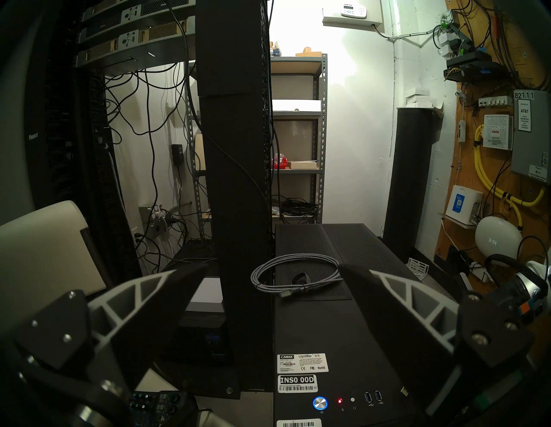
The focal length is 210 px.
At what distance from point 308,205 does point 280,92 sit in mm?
915

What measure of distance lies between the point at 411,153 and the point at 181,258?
172.6 cm

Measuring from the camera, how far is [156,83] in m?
1.348

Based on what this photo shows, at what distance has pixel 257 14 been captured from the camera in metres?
0.368

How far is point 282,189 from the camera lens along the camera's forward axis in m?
1.788

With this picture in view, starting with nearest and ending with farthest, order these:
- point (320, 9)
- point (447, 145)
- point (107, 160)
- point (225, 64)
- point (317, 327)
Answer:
point (317, 327) < point (225, 64) < point (107, 160) < point (447, 145) < point (320, 9)

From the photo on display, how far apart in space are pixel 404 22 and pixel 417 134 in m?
0.954

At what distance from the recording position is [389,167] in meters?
1.732

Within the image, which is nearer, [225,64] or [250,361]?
[225,64]

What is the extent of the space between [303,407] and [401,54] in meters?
2.111

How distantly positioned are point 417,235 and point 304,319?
173.5 centimetres

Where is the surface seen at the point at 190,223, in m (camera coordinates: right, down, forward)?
(-0.741, 0.105, 1.816)

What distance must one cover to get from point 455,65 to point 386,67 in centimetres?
80.0

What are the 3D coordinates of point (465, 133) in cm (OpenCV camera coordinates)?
(114.7, -47.0, 105.2)

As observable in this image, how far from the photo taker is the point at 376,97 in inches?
61.84

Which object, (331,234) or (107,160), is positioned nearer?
(331,234)

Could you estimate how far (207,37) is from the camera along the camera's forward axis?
0.382m

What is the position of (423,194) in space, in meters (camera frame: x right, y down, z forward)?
(1.165, -0.132, 1.526)

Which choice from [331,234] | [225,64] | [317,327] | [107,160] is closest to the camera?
[317,327]

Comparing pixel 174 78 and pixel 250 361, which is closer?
pixel 250 361

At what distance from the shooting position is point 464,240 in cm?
112.8

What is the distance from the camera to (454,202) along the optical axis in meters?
1.119

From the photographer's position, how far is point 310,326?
33.7 centimetres
